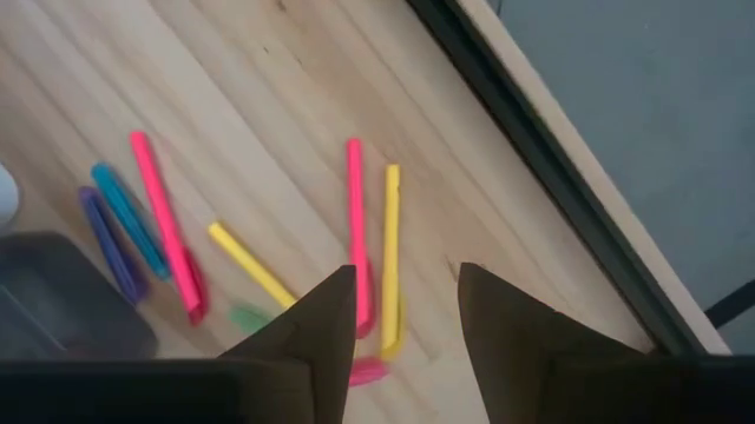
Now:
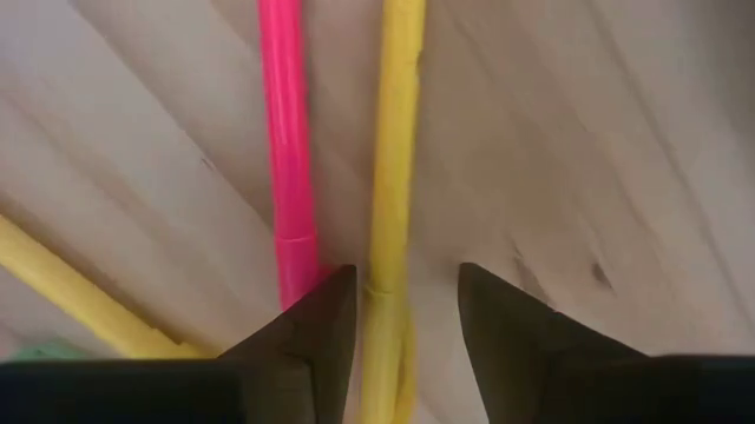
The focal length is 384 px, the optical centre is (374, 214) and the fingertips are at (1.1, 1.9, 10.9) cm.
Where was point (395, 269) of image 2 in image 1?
[394, 266]
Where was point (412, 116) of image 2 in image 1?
[399, 206]
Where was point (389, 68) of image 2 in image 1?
[389, 192]
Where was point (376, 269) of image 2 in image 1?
[386, 265]
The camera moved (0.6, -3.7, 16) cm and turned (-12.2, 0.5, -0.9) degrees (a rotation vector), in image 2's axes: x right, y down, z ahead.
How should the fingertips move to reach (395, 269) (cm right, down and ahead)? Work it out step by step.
Match in image 1: (394, 266)
Lens distortion: small
Corrected for the turn = (394, 266) rotated by (12.2, -0.5, 0.9) degrees = (390, 184)
Parallax in y = 184 - 269 = -85 px
Pixels from centre = 184 - 214 = -30 px
Depth = (focal length * move down - pixels from centre * move ahead) / parallax = (384 * (-3.7) - (-30) * 16) / (-85) = (-1420.8 - (-480)) / (-85) = -940.8 / (-85) = 11.1 cm
Right of the camera = (x - centre x) * depth / focal length = (395 - 374) * 11.1 / 384 = 0.6 cm
Down from the camera = (y - centre y) * depth / focal length = (269 - 214) * 11.1 / 384 = 1.6 cm
From the fingertips = (right, down, depth) - fingertips = (0.6, 1.6, 11.1) - (1.1, 1.9, 10.9) = (-0.5, -0.3, 0.2) cm
Between the fingers? yes
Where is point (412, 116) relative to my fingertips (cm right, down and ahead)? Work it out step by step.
Match in image 1: (399, 206)
Lens distortion: small
Corrected for the turn = (399, 206) rotated by (12.2, -0.5, 0.9) degrees = (397, 123)
Parallax in x = 397 - 412 = -15 px
Pixels from centre = 397 - 374 = 23 px
Depth = (focal length * move right - pixels from centre * move ahead) / parallax = (384 * 0.6 - 23 * 16) / (-15) = (230.4 - 368) / (-15) = -137.6 / (-15) = 9.2 cm
Right of the camera = (x - centre x) * depth / focal length = (412 - 374) * 9.2 / 384 = 0.9 cm
Down from the camera = (y - centre y) * depth / focal length = (116 - 214) * 9.2 / 384 = -2.3 cm
From the fingertips = (right, down, depth) - fingertips = (0.9, -2.3, 9.2) - (1.1, 1.9, 10.9) = (-0.2, -4.2, -1.7) cm
Between the fingers? no
